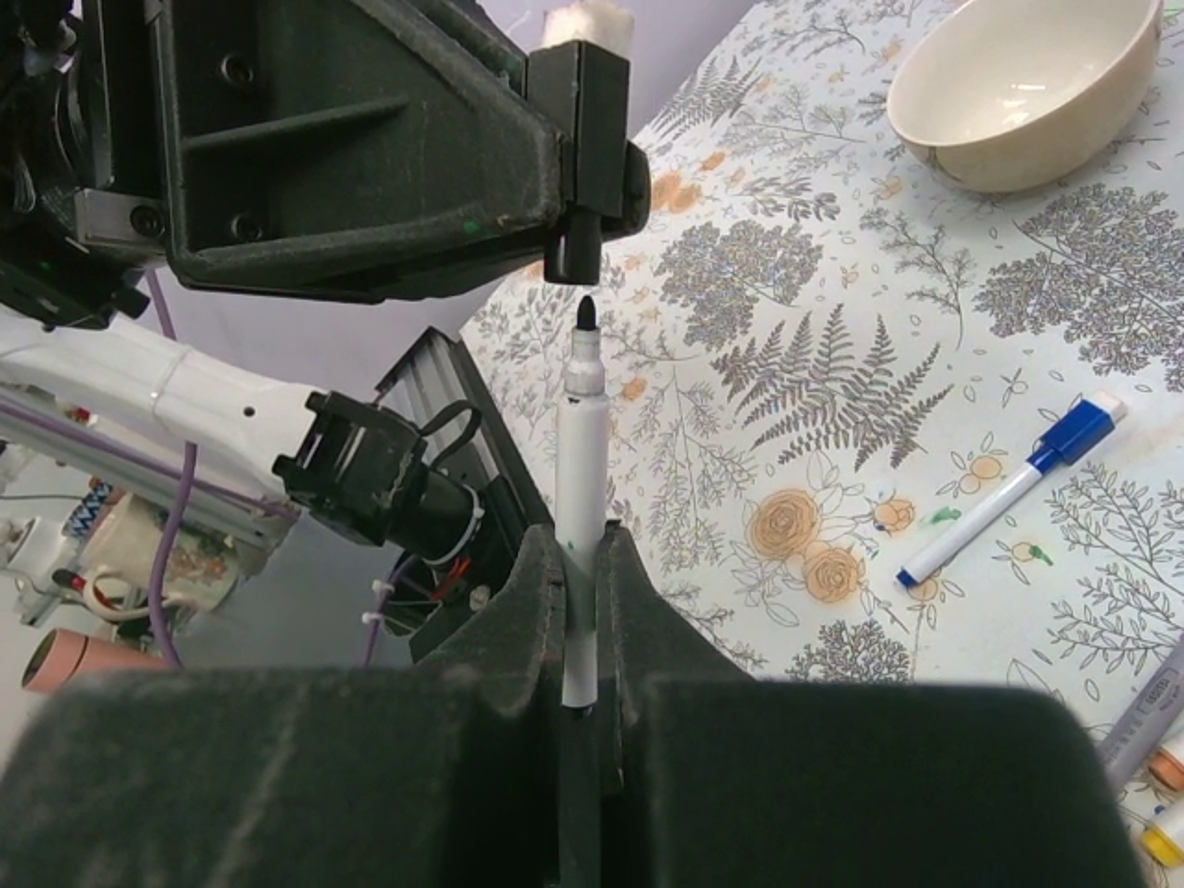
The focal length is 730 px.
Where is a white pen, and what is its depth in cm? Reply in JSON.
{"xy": [1092, 420], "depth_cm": 28.6}
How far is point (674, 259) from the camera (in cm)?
55.7
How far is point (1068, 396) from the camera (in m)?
0.308
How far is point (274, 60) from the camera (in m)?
0.136
